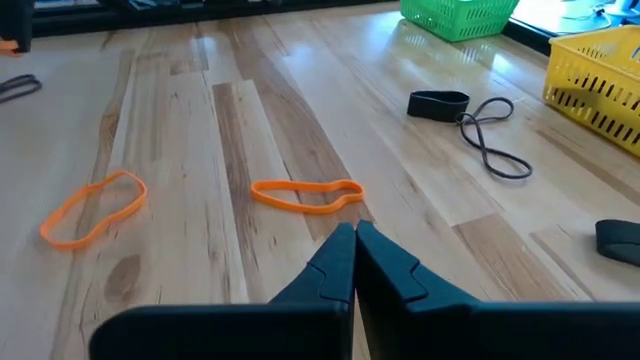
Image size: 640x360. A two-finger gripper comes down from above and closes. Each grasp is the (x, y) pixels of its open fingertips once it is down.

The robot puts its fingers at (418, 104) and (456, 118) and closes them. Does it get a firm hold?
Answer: No

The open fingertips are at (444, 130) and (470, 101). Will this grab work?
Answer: Yes

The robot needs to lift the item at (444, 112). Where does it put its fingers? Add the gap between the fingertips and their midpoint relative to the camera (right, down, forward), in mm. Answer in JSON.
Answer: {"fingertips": [[396, 97], [482, 126]], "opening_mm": 84, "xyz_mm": [104, -64, 304]}

